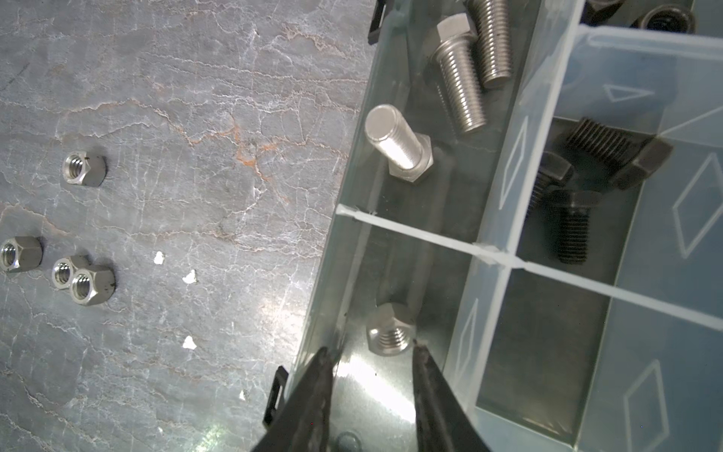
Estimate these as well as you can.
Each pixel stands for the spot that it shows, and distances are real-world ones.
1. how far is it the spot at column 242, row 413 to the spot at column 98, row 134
8.8 in
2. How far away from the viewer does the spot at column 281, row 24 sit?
6.7 in
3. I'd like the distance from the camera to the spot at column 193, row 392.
6.7 in
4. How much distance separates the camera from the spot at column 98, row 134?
7.9 in
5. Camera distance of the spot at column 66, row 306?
7.8 in
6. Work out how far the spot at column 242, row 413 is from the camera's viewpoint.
6.3 in
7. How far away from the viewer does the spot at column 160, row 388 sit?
6.9 in
